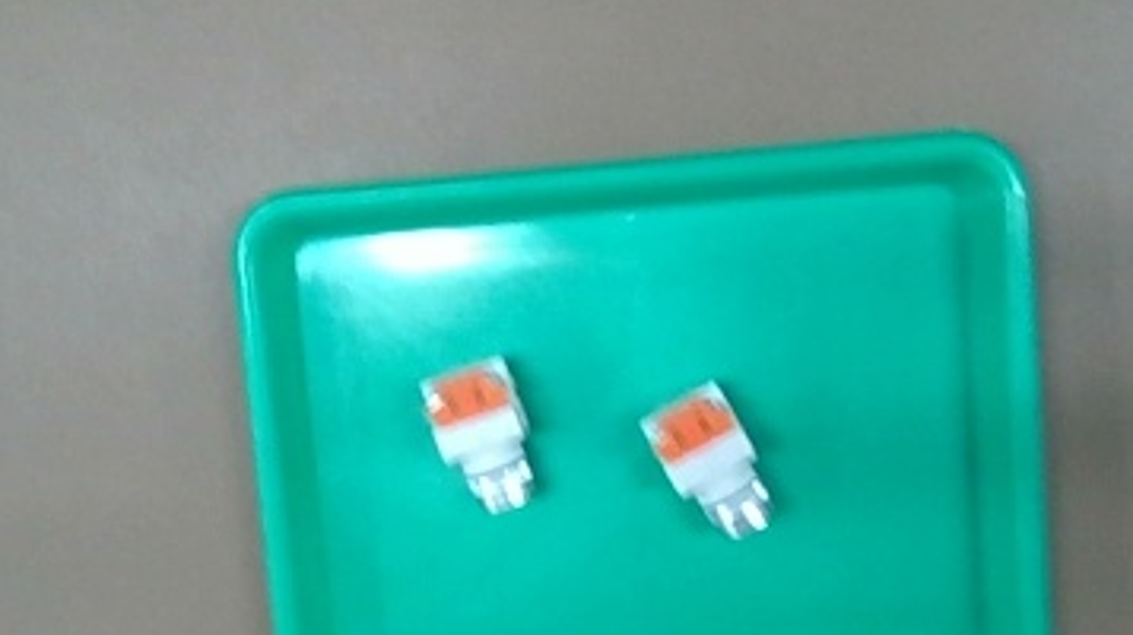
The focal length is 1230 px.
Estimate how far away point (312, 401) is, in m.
0.561
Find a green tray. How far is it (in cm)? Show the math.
Location: (845, 280)
Edges: (257, 474), (1039, 422)
Size in pixels = √((1039 − 257)² + (474 − 422)²) = 784 px
Actual size ≈ 33.8 cm
Distance = focal length × actual size ÷ size in pixels = 1230 × 33.8 ÷ 784 = 53.0 cm
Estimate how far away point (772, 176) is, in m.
0.518
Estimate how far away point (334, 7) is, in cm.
54.1
